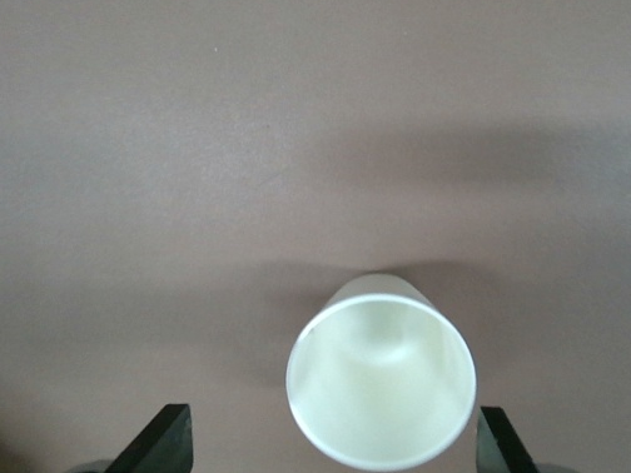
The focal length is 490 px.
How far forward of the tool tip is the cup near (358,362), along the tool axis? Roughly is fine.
~0.11 m

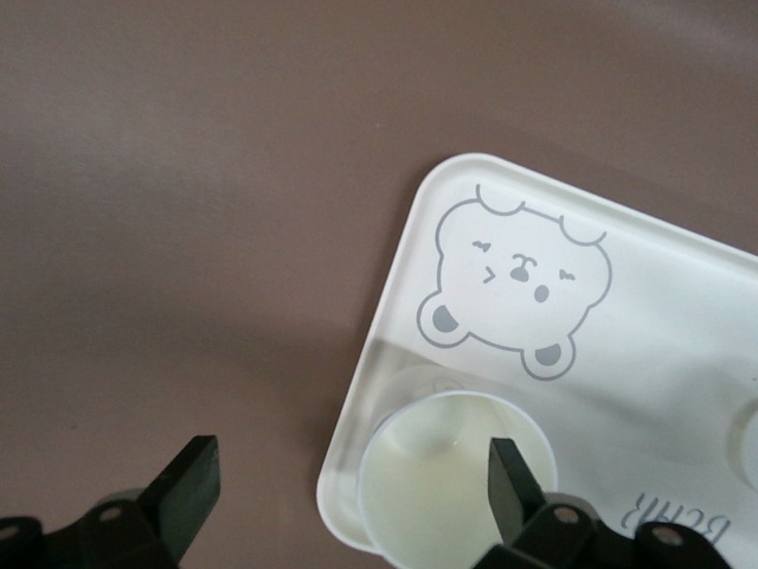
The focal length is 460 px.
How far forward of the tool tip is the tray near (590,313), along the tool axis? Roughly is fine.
~0.10 m

